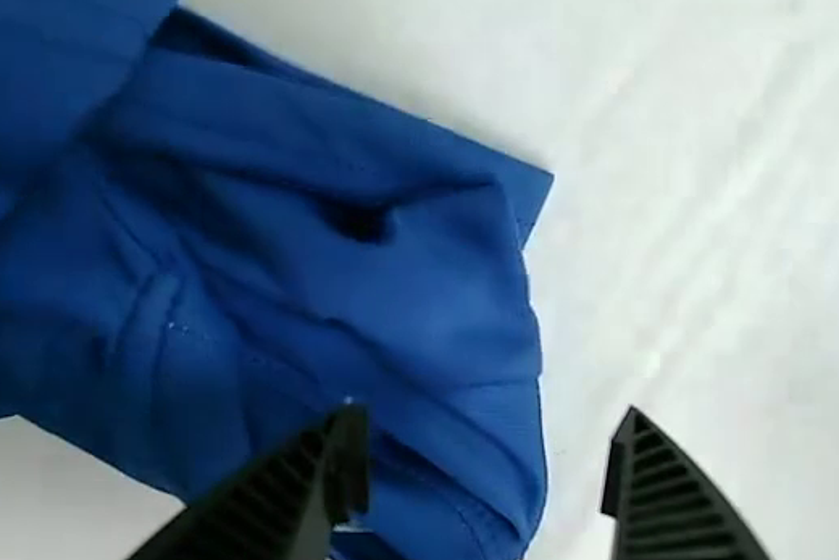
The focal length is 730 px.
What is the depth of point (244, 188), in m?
0.141
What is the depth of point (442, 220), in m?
0.146
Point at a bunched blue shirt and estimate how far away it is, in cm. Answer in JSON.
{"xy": [258, 262], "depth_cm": 14.8}
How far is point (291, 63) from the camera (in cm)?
15.0
